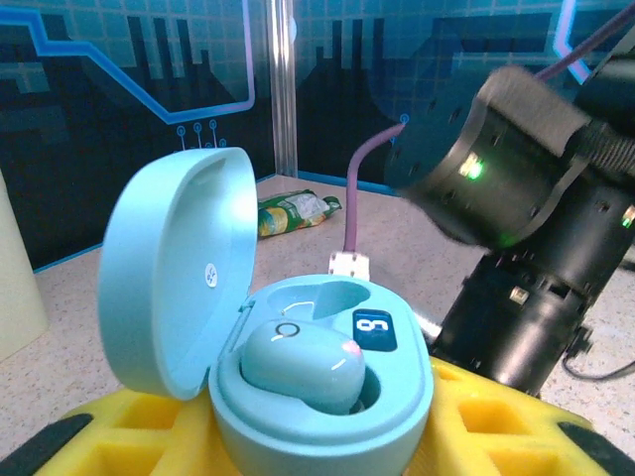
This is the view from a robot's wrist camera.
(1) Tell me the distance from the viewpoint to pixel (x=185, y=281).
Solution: Approx. 3 in.
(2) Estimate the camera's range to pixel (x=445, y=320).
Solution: Approx. 8 in.
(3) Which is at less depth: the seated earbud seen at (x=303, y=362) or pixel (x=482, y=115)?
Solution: The seated earbud seen at (x=303, y=362).
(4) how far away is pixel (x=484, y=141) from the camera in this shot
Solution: Approx. 6 in.
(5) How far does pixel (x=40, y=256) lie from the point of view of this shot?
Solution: Approx. 20 in.
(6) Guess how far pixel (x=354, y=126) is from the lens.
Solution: Approx. 31 in.
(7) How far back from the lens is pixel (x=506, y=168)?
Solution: Approx. 6 in.
